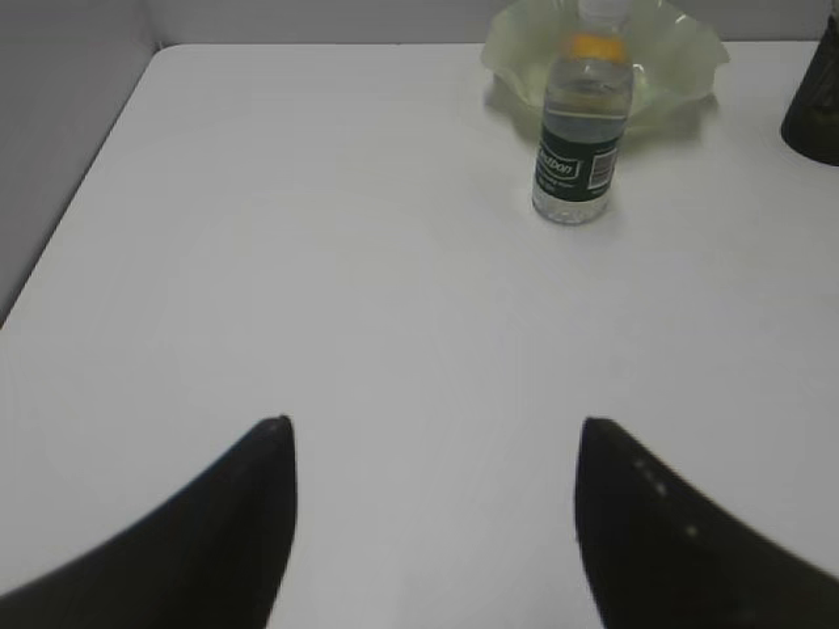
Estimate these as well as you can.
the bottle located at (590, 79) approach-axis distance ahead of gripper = 13.4in
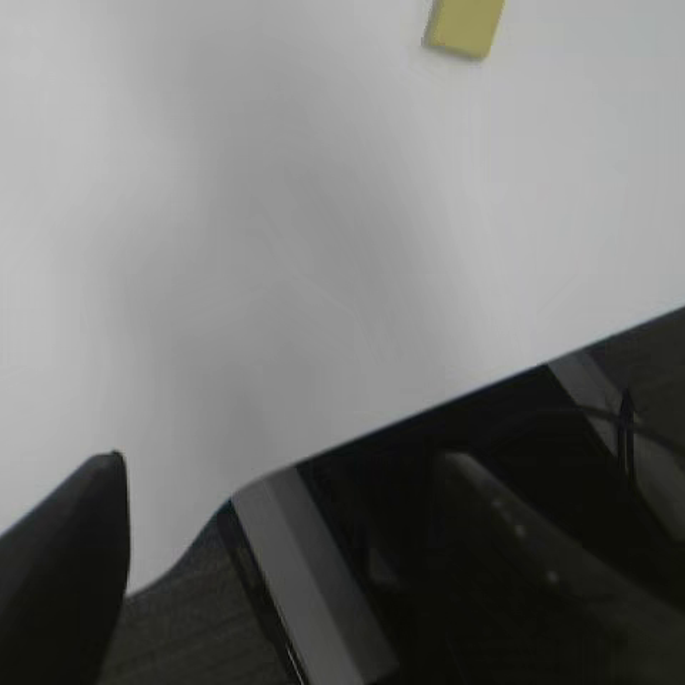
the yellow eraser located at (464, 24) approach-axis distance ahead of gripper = 6.0in
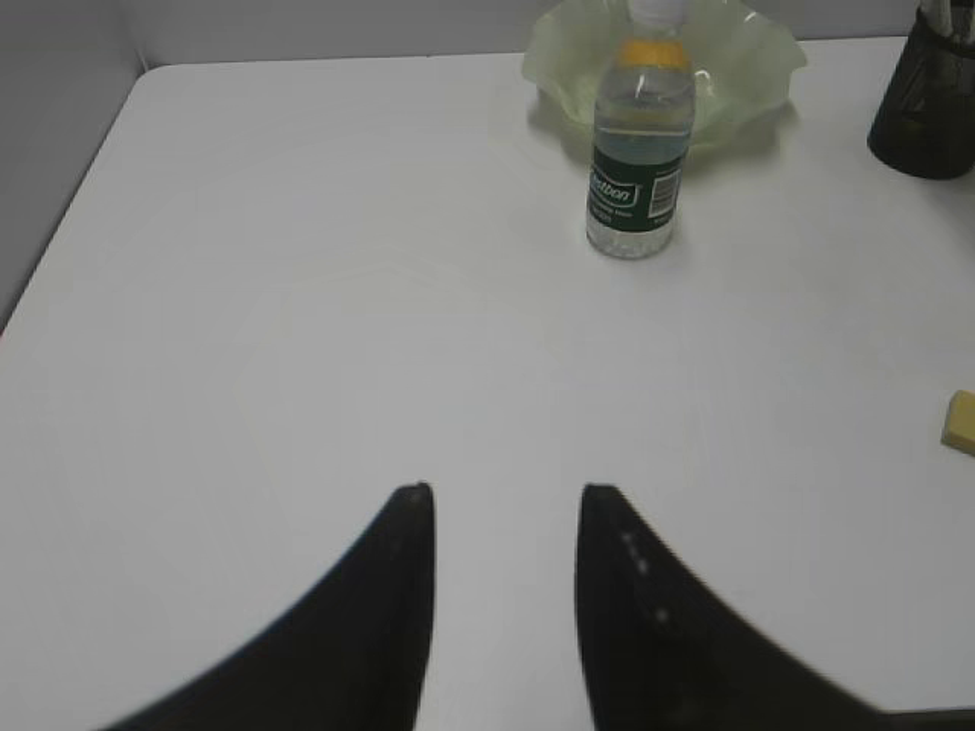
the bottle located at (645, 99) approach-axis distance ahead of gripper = 13.4in
